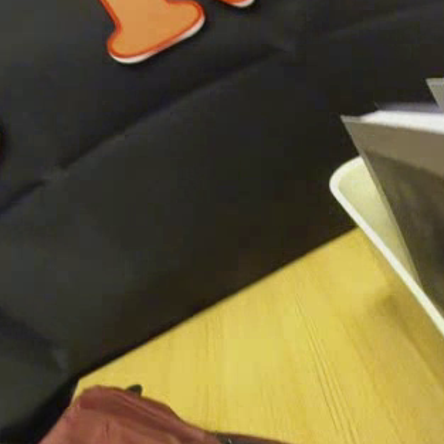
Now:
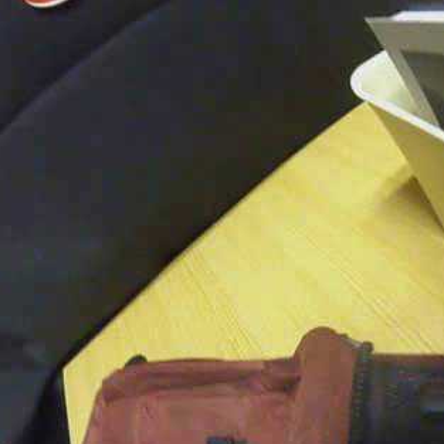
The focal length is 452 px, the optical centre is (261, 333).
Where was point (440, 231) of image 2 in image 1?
[408, 337]
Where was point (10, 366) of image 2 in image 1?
[34, 362]
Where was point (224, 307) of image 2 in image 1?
[216, 367]
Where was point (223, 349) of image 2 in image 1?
[198, 406]
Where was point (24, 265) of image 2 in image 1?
[68, 281]
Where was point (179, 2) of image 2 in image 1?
[244, 82]
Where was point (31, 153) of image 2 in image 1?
[95, 189]
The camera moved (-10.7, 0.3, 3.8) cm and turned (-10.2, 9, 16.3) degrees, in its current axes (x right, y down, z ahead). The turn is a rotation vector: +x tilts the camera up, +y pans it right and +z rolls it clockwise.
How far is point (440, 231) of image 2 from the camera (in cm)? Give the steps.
Same point in image 1: (408, 337)
Lens distortion: too large to triangulate
Depth ≈ 41.4 cm
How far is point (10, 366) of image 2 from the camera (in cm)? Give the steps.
Same point in image 1: (34, 362)
Lens distortion: too large to triangulate
Depth ≈ 64.0 cm
